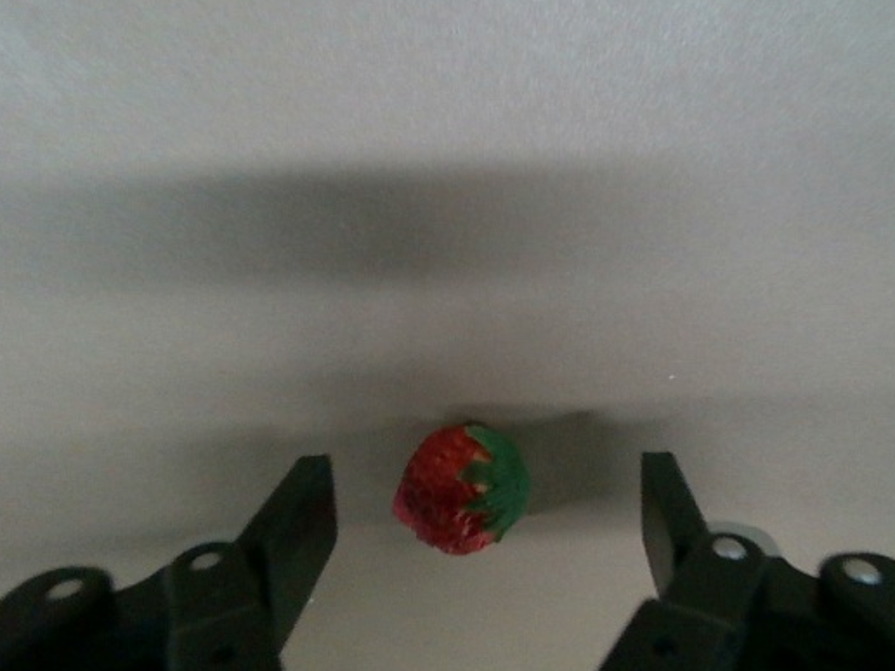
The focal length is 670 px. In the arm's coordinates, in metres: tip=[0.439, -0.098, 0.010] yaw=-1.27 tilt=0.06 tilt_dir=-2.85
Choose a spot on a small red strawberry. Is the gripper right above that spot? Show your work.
Small red strawberry: pixel (463, 491)
Spot straight below the gripper: (490, 505)
Offset right in the picture ≈ -0.005 m
Offset up in the picture ≈ 0.007 m
Picture right, in the arm's axes = (cos(yaw), sin(yaw)) = (cos(-1.27), sin(-1.27)) = (0.296, -0.955)
Picture up, in the arm's axes = (-sin(yaw), cos(yaw)) = (0.955, 0.296)
Move = offset right × picture right + offset up × picture up = -0.005 × (0.296, -0.955) + 0.007 × (0.955, 0.296) = (0.005, 0.007) m
Target = tip + move = (0.439, -0.098) + (0.005, 0.007) = (0.444, -0.091) m
Length of the move = √(0.005² + 0.007²) = 0.009 m
Lined up (within 0.02 m)? 0.009 < 0.02, so yes
